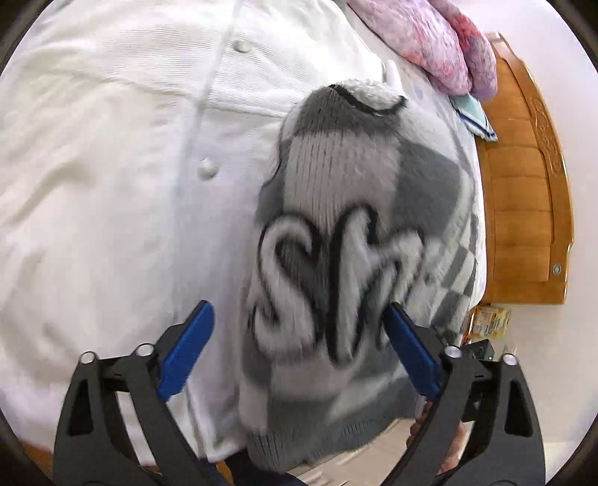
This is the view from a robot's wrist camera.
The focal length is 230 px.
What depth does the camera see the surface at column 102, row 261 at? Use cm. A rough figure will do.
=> Close to 10cm.
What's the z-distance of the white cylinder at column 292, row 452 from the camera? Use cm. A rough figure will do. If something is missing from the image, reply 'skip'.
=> skip
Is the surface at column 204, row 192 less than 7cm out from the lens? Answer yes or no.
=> No
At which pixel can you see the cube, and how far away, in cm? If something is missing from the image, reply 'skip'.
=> skip
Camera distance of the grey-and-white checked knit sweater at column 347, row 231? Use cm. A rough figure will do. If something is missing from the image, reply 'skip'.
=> Somewhere near 9cm.
